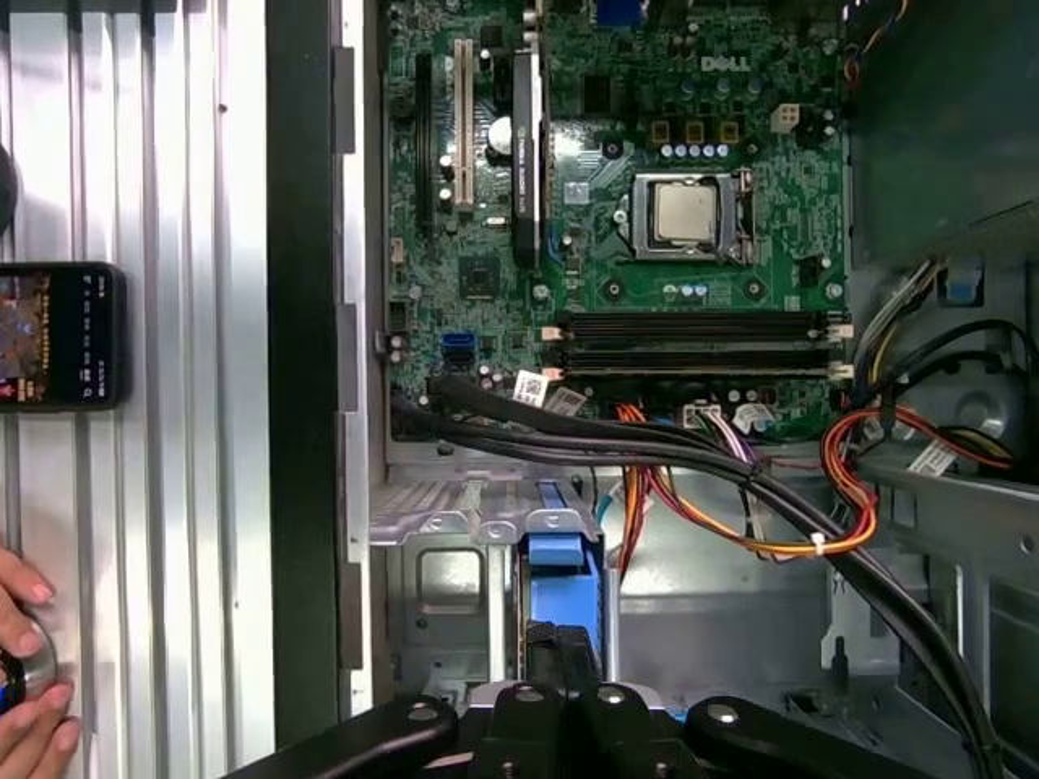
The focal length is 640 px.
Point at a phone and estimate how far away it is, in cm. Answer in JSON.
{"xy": [62, 309], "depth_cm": 33.7}
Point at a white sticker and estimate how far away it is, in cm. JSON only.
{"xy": [531, 385], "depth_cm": 27.1}
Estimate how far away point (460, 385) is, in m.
0.278
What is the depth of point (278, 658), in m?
0.181
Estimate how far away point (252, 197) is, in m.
0.354
